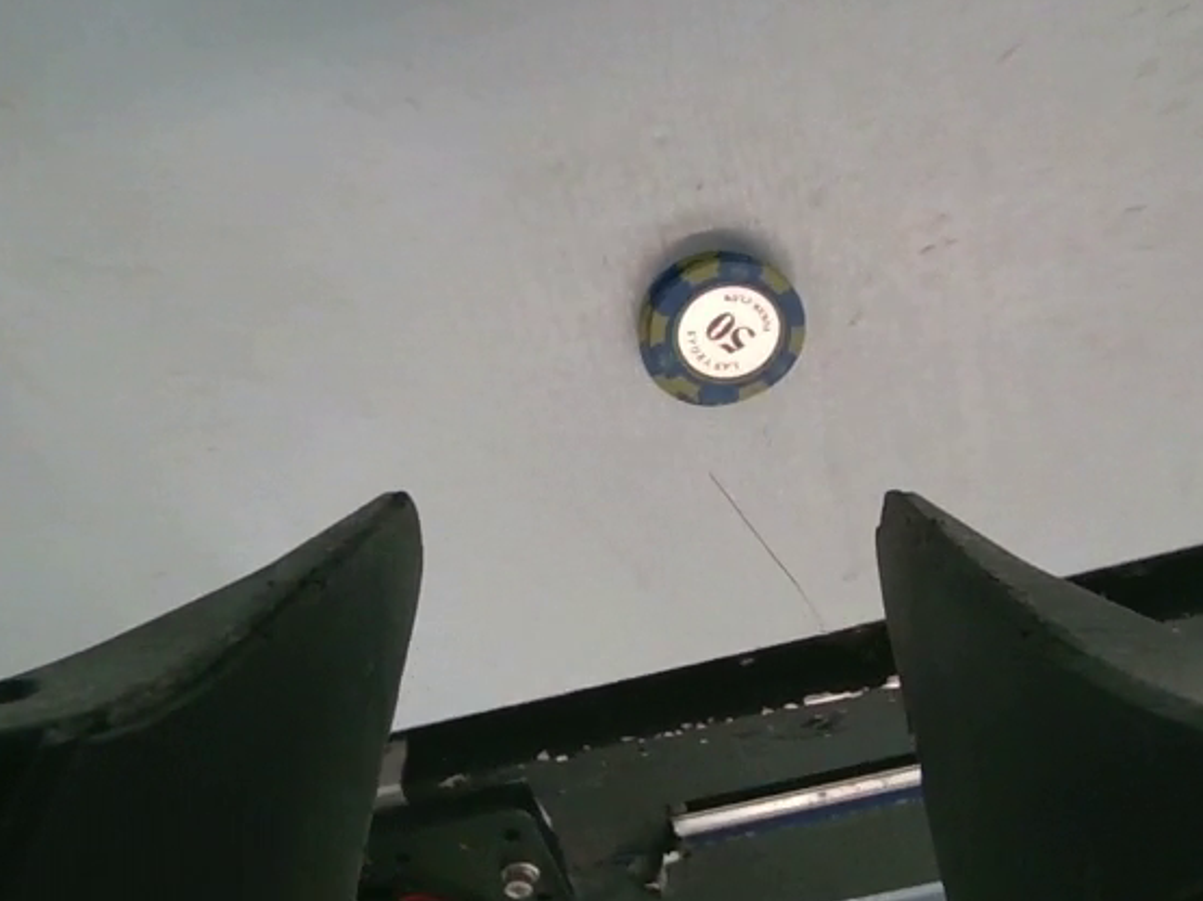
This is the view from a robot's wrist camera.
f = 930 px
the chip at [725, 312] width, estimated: 42 millimetres
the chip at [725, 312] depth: 240 millimetres
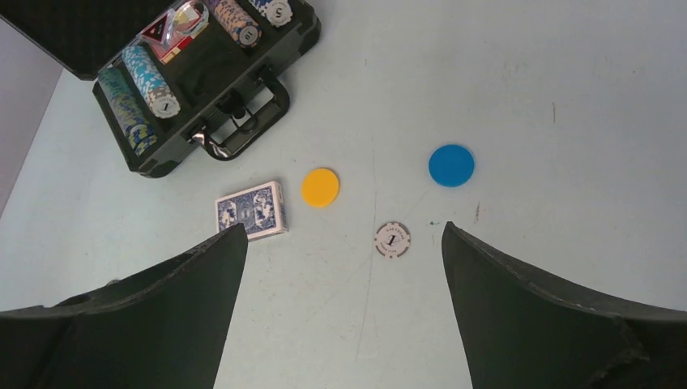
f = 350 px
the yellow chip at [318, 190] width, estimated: 49 millimetres
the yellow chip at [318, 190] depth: 437 millimetres
